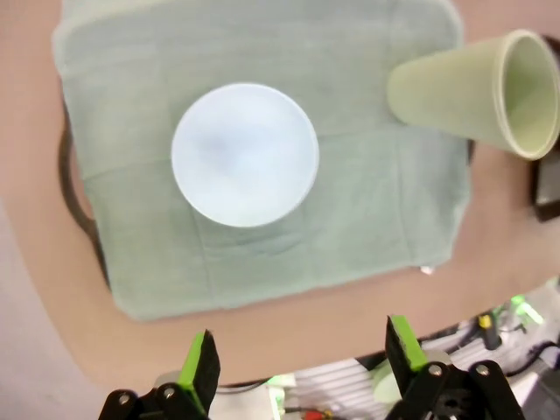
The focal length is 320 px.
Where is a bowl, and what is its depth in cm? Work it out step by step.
Location: (245, 156)
Edge pixels: (245, 83), (245, 227)
Size in the image = 227 - 83 = 144 px
Physical size ~ 12.2 cm
Distance from the camera = focal length * physical size / size in the image = 320 * 12.2 / 144 = 27.1 cm
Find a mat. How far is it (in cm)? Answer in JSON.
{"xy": [262, 255], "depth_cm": 31.9}
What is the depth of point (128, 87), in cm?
24.0
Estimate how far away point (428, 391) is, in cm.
8.0
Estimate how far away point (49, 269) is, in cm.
27.0
